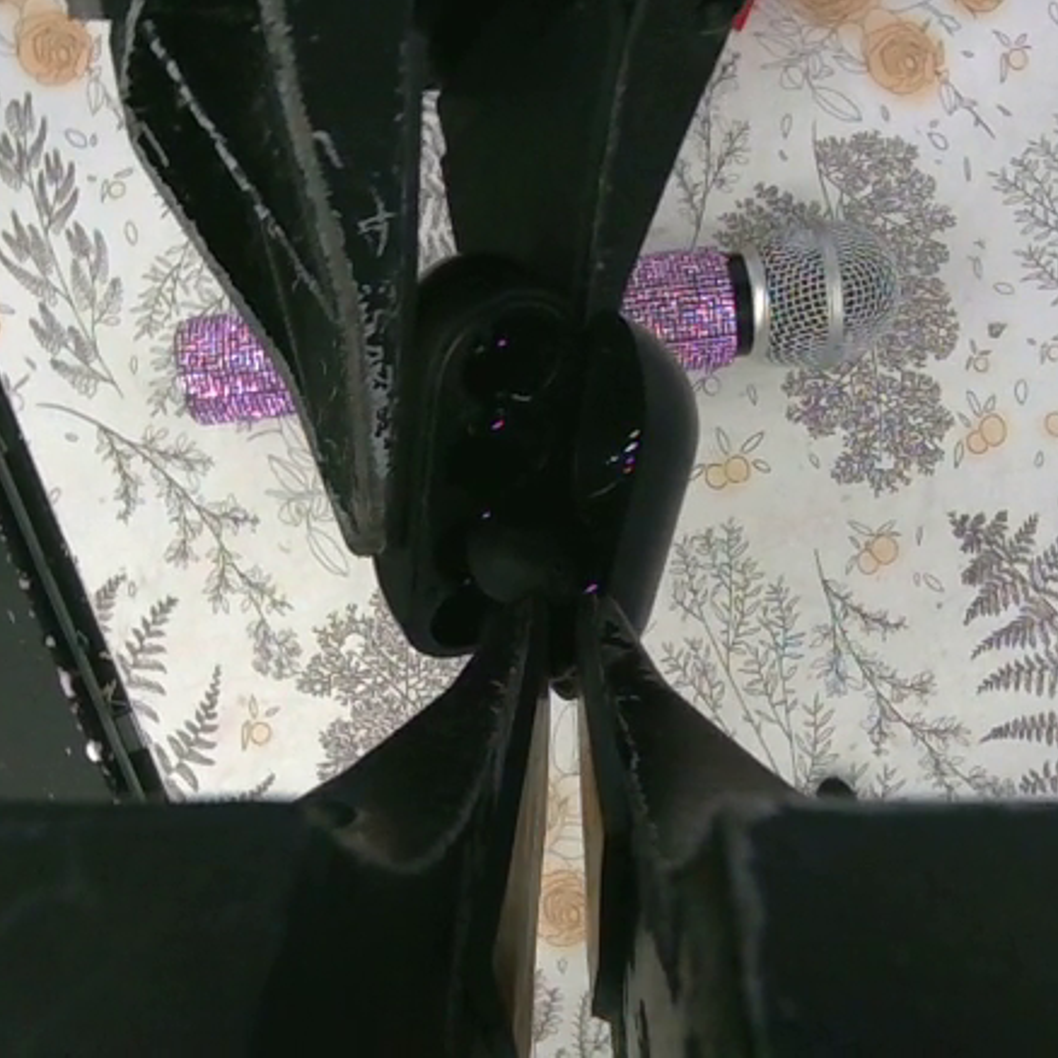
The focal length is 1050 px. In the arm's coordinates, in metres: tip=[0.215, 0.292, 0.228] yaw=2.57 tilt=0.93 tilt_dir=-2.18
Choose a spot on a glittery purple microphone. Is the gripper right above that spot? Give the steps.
Glittery purple microphone: at (788, 303)
Going straight down, the gripper lands at: (562, 618)
Gap right in the image ~ 0.077 m
Gap up in the image ~ 0.087 m
Image right, in the arm's axes = (cos(yaw), sin(yaw)) = (cos(2.57), sin(2.57)) = (-0.841, 0.541)
Image up, in the arm's axes = (-sin(yaw), cos(yaw)) = (-0.541, -0.841)
Move = gap right * image right + gap up * image up = 0.077 * (-0.841, 0.541) + 0.087 * (-0.541, -0.841) = (-0.112, -0.032) m
Target = tip + move = (0.215, 0.292) + (-0.112, -0.032) = (0.103, 0.260) m
Length of the move = sqrt((-0.112)**2 + (-0.032)**2) = 0.116 m
Lined up (within 0.02 m)? 0.116 >= 0.02, so no
